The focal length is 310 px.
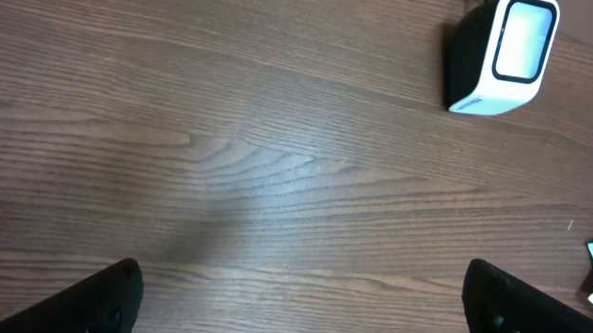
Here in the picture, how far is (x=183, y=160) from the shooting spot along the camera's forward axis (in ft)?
0.972

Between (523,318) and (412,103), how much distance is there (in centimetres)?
34.6

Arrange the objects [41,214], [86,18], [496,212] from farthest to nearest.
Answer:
[496,212], [86,18], [41,214]

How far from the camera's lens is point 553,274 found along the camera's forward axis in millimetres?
431

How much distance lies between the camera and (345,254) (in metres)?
0.339

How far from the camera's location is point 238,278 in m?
0.303

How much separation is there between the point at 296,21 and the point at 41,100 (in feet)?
0.842

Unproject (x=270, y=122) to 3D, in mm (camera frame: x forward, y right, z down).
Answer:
(325, -27, -46)

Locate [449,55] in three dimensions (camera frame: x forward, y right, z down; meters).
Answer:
(0.396, 0.200, -0.144)

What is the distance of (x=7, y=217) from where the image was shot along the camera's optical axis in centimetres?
25.2

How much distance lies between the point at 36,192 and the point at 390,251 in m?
0.354

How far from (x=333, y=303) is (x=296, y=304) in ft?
0.138

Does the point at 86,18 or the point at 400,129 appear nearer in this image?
the point at 86,18

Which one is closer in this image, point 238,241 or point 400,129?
point 238,241

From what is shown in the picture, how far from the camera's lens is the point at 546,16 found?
32.8 cm

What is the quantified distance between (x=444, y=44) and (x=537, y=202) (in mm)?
263

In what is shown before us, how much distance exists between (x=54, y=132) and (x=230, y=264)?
19.8cm

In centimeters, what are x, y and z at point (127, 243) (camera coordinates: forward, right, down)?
(27.7, -15.4, 7.0)

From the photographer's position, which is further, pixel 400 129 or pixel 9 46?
pixel 400 129

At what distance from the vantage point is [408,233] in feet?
1.197

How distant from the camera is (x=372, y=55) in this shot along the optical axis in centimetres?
36.7

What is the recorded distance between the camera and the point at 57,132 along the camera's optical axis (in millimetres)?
268

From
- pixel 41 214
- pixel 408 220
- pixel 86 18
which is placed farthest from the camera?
pixel 408 220
